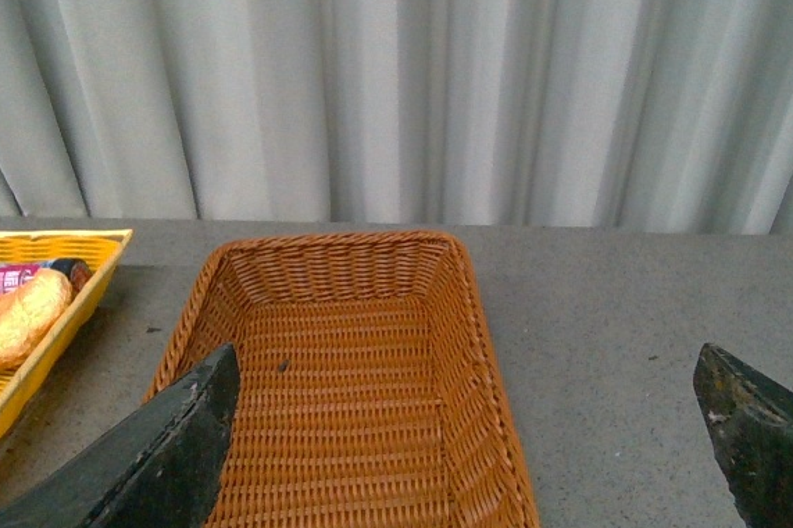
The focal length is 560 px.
fingertip aim correction toward the yellow tray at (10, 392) ... left: 292 mm; down: 222 mm
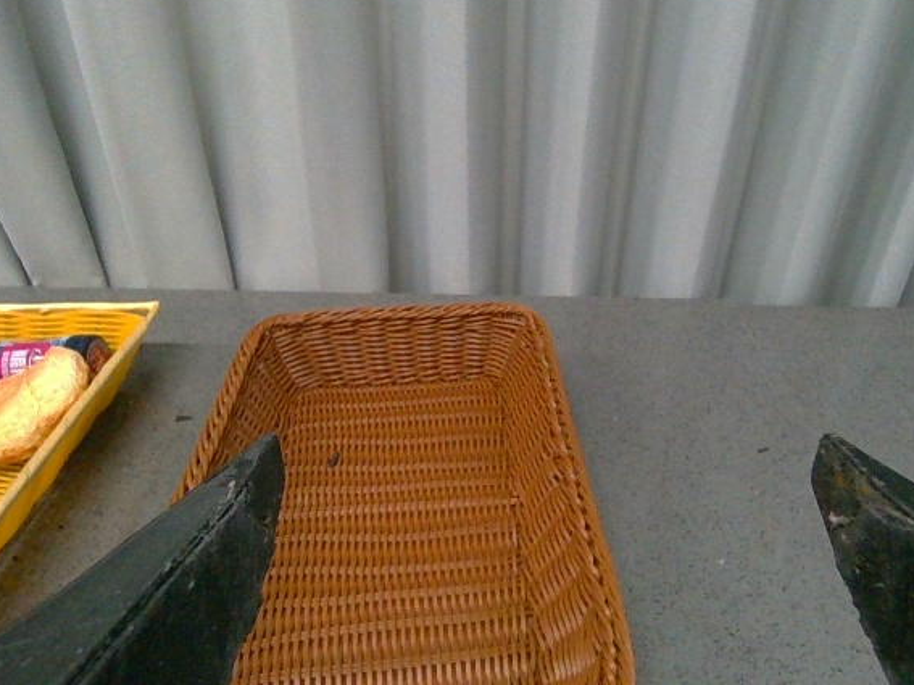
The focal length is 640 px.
fingertip aim correction toward the yellow tray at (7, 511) ... left: 296 mm; down: 230 mm
